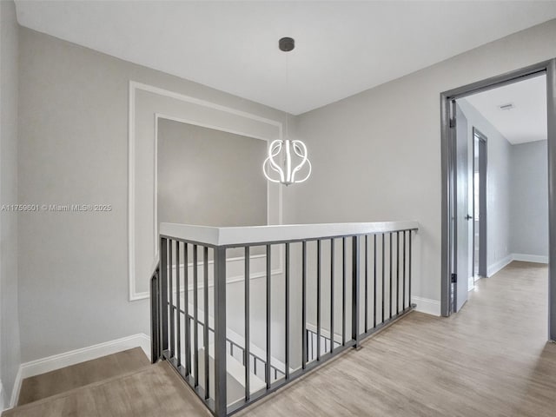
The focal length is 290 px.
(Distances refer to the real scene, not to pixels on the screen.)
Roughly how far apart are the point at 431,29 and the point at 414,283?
220 cm

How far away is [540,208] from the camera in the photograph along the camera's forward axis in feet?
17.4

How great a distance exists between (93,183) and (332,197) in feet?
8.40

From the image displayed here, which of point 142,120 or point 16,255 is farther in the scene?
point 142,120

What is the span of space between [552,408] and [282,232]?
1.51 meters

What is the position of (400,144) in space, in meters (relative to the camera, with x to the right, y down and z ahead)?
(1.26, -0.65, 2.95)

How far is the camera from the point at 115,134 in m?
2.59

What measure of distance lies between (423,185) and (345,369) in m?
1.88

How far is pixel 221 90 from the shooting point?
334 cm

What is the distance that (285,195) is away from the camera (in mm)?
4051

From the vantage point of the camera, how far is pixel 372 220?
3.22m

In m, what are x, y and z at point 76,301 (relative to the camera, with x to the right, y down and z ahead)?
(-1.65, 0.77, 2.36)

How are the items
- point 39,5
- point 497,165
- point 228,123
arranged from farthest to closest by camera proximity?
point 497,165 > point 228,123 > point 39,5

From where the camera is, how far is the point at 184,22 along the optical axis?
7.02ft

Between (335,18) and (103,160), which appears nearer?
(335,18)

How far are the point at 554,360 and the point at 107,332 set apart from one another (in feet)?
10.7

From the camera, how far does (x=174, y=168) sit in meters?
2.96

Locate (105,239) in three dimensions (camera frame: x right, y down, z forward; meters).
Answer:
(-1.51, 0.27, 2.51)

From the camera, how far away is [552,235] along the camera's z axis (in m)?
2.03

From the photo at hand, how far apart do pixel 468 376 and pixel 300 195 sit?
2.82m

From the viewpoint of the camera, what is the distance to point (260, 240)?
4.49 feet

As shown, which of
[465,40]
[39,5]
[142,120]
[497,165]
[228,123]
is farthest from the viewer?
[497,165]
